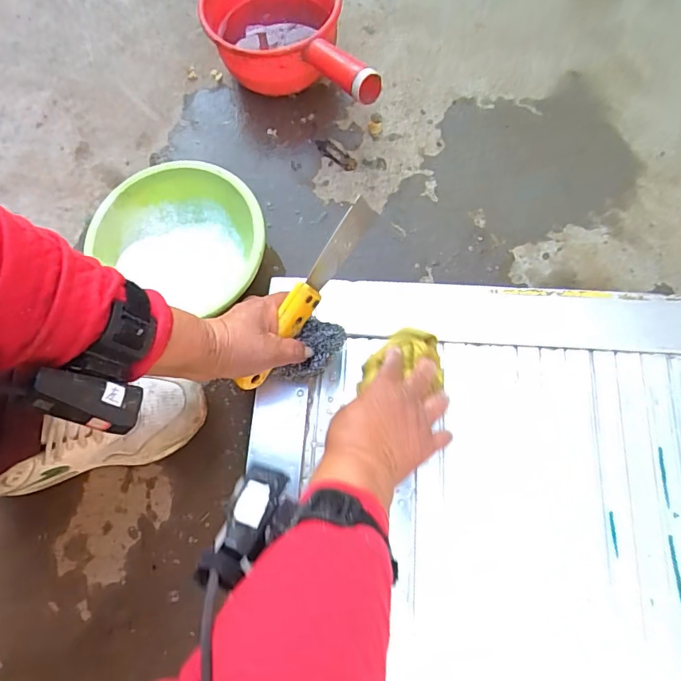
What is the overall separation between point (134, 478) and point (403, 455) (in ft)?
0.978

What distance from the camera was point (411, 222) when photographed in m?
0.570

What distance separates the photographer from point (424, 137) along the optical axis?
0.603 metres

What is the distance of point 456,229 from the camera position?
1.838ft

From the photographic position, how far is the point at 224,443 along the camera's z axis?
49.2 cm

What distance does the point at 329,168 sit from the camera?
597 millimetres

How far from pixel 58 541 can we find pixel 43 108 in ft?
1.905

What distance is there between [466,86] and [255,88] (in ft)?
0.939

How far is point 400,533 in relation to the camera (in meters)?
0.442

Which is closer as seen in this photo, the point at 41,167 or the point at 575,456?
the point at 575,456

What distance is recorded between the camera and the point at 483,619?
1.375 feet

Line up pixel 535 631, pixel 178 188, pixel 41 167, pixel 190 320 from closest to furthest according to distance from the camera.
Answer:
pixel 190 320 < pixel 535 631 < pixel 178 188 < pixel 41 167

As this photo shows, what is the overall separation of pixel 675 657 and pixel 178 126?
80.4 cm

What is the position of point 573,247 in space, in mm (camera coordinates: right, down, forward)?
(281, -112, 549)

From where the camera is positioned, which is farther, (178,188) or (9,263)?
(178,188)

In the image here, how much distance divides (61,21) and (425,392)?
777mm

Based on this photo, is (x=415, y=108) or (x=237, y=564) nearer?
(x=237, y=564)

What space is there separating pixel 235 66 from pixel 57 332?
43.8 cm

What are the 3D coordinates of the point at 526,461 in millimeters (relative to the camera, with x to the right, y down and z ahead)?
(182, 118, 447)

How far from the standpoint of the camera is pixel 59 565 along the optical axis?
46.8 centimetres

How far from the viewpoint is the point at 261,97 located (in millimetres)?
628

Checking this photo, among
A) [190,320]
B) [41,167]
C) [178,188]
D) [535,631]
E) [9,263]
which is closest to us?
[9,263]

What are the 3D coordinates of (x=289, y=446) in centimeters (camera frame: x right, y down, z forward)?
(-5.3, 11.1, 47.7)
